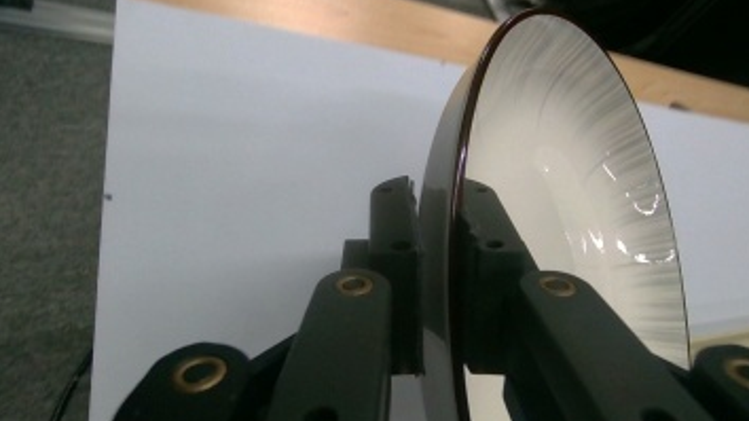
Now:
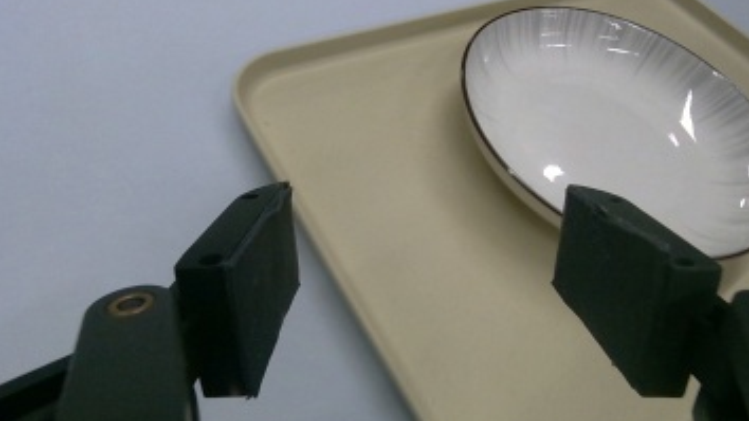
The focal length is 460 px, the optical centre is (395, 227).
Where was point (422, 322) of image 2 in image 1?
out of view
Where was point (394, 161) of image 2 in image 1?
out of view
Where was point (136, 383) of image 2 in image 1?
on the gripper
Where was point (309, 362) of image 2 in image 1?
out of view
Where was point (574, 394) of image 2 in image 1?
out of view
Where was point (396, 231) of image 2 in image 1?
out of view
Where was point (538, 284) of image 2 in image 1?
out of view
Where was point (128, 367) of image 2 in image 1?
on the gripper
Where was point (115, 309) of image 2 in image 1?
on the gripper
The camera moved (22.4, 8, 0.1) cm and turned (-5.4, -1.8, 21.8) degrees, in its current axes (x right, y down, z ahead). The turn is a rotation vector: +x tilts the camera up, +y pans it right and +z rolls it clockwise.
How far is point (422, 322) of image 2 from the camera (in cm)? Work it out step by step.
Match in image 1: out of view, so can't triangulate
Estimated depth ≈ 19.2 cm
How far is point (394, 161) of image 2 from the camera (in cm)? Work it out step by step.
Match in image 1: out of view, so can't triangulate
Estimated depth ≈ 23.5 cm
